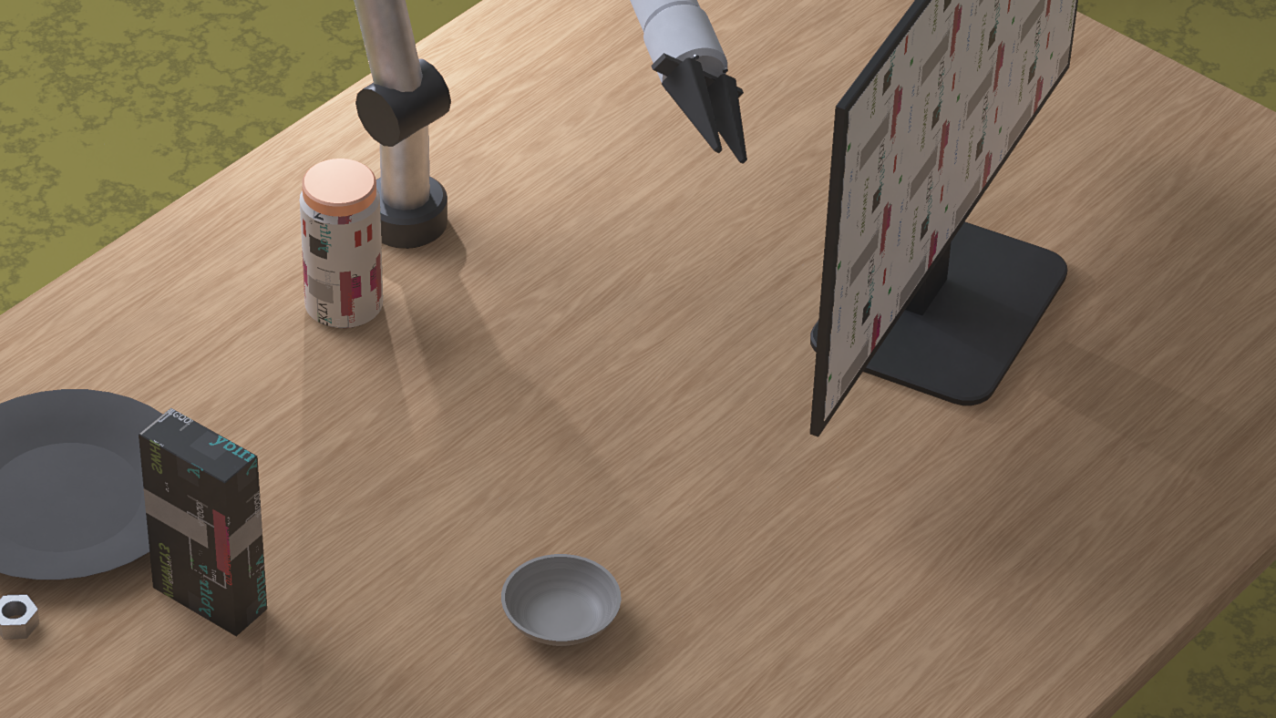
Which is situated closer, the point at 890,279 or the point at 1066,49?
the point at 890,279

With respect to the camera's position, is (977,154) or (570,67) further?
(570,67)

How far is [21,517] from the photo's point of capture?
2.981 metres

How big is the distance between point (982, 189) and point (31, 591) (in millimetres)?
899

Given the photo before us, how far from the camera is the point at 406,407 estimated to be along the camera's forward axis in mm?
3094

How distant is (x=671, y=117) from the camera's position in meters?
3.394

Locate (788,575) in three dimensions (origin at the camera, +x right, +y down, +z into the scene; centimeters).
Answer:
(12.3, 17.6, 296.0)

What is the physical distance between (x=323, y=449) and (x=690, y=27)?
478 millimetres

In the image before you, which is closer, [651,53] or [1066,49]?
[651,53]

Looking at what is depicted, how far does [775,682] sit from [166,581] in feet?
1.622

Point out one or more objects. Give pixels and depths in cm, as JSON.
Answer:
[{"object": "box", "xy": [203, 521], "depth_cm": 282.7}, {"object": "jar", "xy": [341, 243], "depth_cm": 309.2}]

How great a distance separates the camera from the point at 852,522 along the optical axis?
9.862ft

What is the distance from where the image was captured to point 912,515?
3.014 meters

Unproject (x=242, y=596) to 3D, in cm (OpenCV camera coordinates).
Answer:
(-31.3, 18.8, 287.4)

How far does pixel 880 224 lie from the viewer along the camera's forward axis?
9.601ft

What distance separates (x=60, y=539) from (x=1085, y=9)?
210.9 centimetres

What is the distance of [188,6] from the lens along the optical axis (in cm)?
465.0

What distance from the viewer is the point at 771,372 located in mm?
3139
